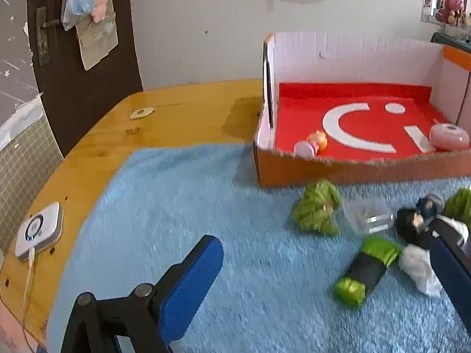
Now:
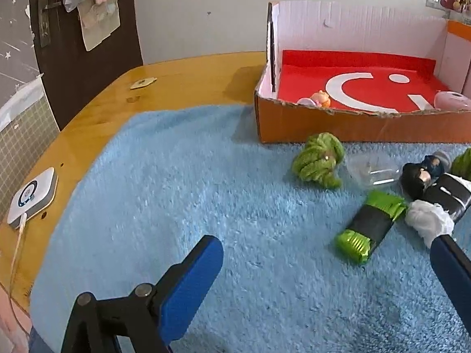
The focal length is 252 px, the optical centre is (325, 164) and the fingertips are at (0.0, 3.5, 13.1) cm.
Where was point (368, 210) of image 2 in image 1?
[363, 259]
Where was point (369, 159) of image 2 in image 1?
[365, 204]
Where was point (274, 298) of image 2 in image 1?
[280, 340]
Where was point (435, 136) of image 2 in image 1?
[430, 174]
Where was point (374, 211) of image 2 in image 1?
[369, 260]
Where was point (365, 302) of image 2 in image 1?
[361, 341]
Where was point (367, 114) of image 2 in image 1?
[363, 163]
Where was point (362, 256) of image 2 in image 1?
[358, 302]
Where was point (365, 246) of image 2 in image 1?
[361, 292]
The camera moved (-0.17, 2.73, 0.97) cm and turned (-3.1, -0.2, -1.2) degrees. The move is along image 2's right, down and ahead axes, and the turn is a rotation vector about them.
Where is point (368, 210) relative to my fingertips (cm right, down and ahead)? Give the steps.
Match in image 1: (363, 259)
Lens distortion: too large to triangulate
Depth ≈ 16.0 cm
Right of the camera = (x - centre x) · depth / focal length = (368 - 325) · 16.0 / 252 = 2.7 cm
Down from the camera = (y - centre y) · depth / focal length = (210 - 164) · 16.0 / 252 = 2.9 cm
From the fingertips = (right, down, depth) - fingertips = (2.7, 2.9, 16.0) - (0.0, 3.5, 13.1) = (2.7, -0.6, 2.9) cm
If I closed now, would that point be between the fingertips? no
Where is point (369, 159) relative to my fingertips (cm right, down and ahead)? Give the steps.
Match in image 1: (365, 204)
Lens distortion: small
With the camera's turn undone = (365, 204) rotated by (3.1, 0.2, 1.2) degrees = (365, 191)
Parallax in y = 191 - 159 = 32 px
Pixels from centre = 191 - 164 = 27 px
Depth = (focal length · move down - pixels from centre · move ahead) / parallax = (252 · 2.73 - 27 · 0.97) / 32 = (687.96 - 26.19) / 32 = 661.77 / 32 = 20.7 cm
Right of the camera = (x - centre x) · depth / focal length = (369 - 325) · 20.7 / 252 = 3.6 cm
Down from the camera = (y - centre y) · depth / focal length = (159 - 164) · 20.7 / 252 = -0.4 cm
From the fingertips = (right, down, depth) - fingertips = (3.6, -0.4, 20.7) - (0.0, 3.5, 13.1) = (3.6, -3.9, 7.6) cm
If I closed now, would that point be between the fingertips? no
